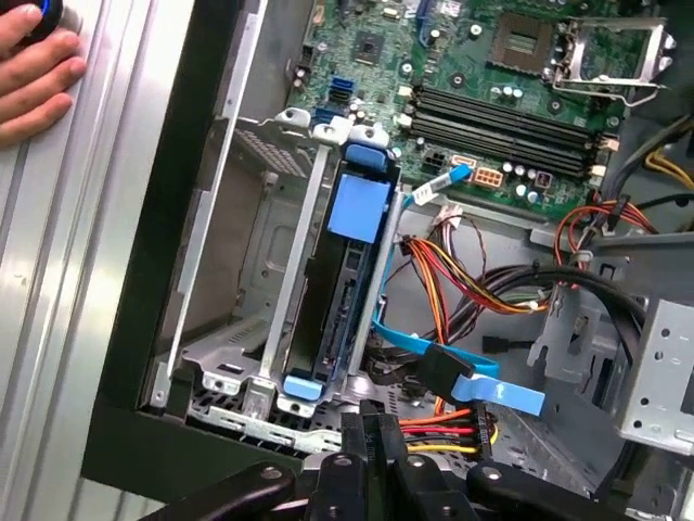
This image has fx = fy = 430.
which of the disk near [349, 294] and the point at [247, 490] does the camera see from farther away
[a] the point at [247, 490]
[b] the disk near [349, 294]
[b]
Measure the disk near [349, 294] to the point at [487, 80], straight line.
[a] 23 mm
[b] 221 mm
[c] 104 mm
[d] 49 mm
[b]
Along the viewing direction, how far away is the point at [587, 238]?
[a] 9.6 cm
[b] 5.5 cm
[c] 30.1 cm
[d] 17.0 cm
[c]
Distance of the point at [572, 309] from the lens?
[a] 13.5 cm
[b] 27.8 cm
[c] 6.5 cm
[b]
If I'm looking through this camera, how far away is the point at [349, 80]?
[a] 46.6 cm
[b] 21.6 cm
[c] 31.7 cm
[c]
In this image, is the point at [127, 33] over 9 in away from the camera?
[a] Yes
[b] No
[a]
